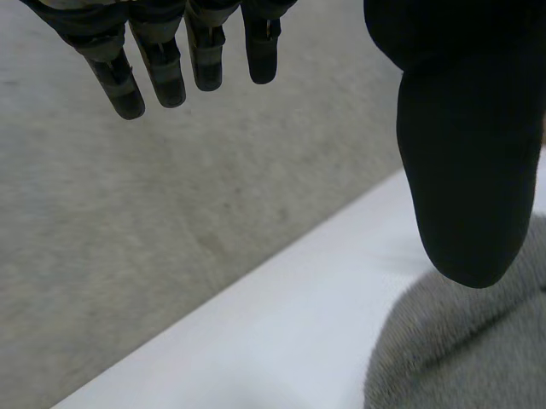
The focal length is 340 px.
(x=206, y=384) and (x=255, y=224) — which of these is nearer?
(x=206, y=384)

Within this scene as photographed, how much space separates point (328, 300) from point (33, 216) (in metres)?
0.487

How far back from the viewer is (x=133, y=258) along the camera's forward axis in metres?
0.607

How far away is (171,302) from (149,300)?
0.131 ft

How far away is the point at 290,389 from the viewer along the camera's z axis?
1.280 feet

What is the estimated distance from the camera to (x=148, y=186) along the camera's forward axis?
619 mm

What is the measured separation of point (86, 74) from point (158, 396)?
527mm

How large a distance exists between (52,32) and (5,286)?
1.354 ft

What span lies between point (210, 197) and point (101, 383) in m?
0.373

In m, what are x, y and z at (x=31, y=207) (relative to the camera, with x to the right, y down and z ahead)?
(-0.387, 0.000, 0.530)

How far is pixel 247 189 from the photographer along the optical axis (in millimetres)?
720

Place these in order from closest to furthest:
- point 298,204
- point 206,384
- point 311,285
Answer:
1. point 206,384
2. point 311,285
3. point 298,204

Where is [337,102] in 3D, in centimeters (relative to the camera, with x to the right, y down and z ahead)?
(16.0, -26.4, 84.0)

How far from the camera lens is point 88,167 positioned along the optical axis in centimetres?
56.9

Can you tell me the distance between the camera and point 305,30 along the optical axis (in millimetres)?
790

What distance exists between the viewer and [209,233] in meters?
0.677

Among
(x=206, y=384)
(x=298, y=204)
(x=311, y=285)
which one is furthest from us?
(x=298, y=204)

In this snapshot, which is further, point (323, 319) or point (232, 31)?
point (232, 31)

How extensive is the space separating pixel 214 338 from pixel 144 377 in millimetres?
121

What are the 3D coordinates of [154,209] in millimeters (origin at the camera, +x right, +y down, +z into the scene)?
(-222, 3, 625)

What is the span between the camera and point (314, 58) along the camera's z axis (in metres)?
0.804

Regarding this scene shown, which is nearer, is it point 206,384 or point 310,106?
point 206,384

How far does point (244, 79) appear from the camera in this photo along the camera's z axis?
28.02 inches
